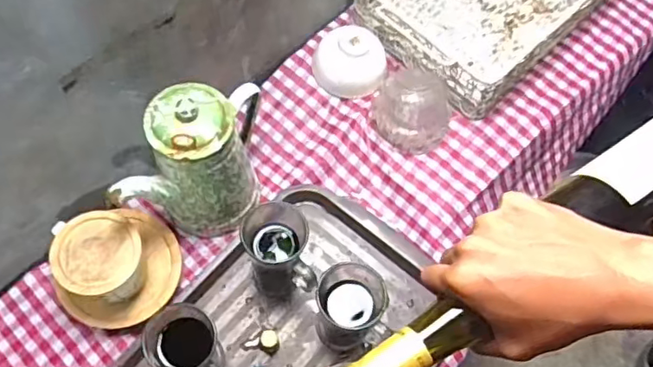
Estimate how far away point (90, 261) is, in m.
0.657
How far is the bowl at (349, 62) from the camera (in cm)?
83.5
